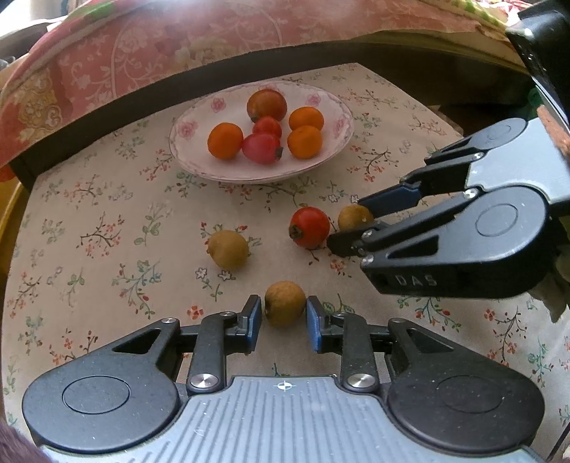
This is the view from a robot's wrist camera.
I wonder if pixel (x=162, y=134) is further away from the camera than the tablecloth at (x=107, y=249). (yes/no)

Yes.

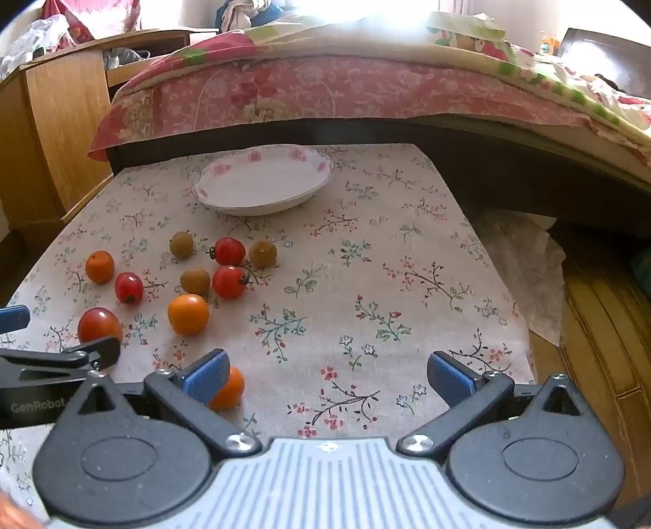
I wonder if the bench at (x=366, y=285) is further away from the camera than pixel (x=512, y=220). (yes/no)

No.

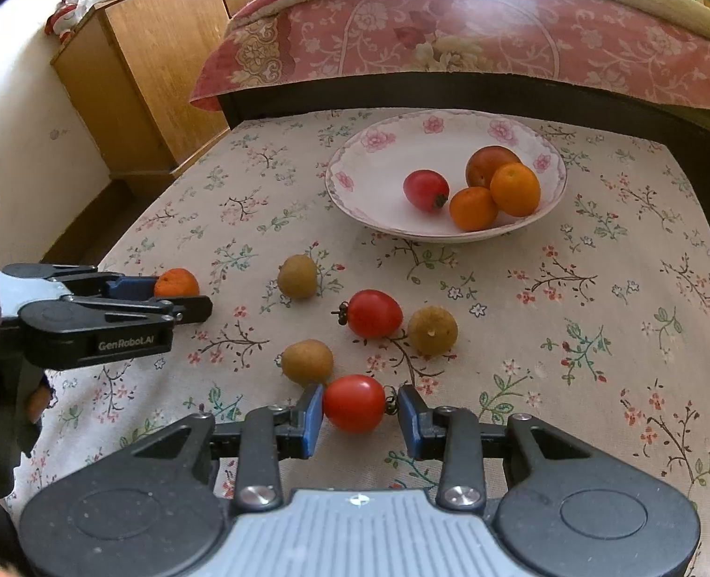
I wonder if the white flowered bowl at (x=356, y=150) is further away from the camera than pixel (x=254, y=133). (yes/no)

No.

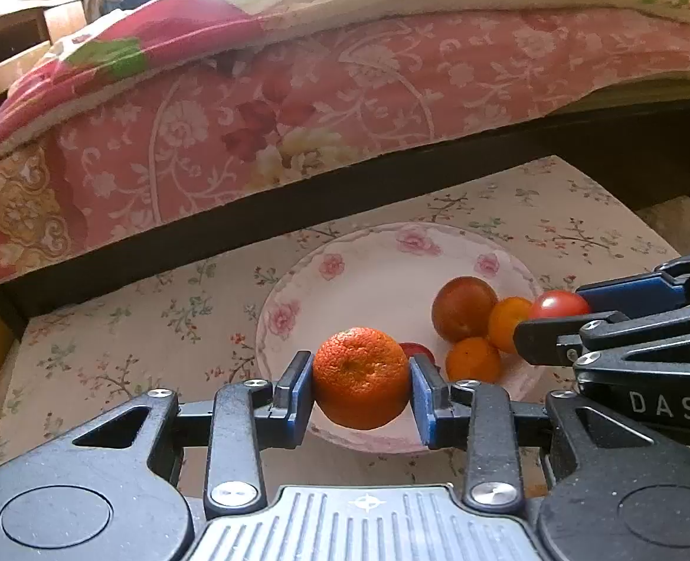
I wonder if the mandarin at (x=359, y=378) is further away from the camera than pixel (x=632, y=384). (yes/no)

Yes.

